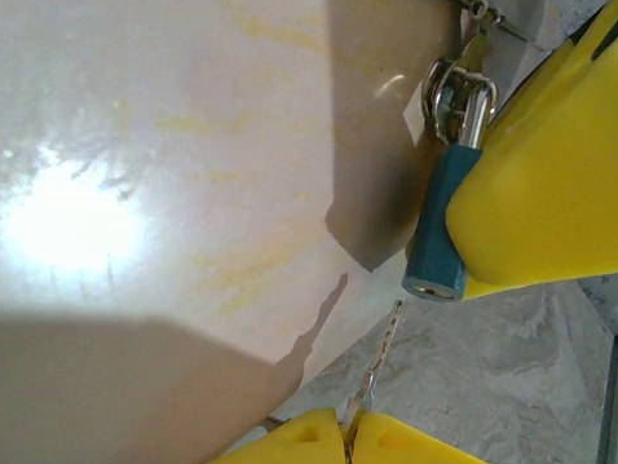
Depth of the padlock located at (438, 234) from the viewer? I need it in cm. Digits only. 8
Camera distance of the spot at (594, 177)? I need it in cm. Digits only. 7
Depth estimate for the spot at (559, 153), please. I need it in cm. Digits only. 7
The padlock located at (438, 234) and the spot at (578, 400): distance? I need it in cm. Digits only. 47
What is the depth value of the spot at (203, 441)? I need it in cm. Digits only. 7
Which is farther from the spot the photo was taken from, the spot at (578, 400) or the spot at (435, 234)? spot at (578, 400)
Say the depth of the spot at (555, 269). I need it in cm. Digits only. 8
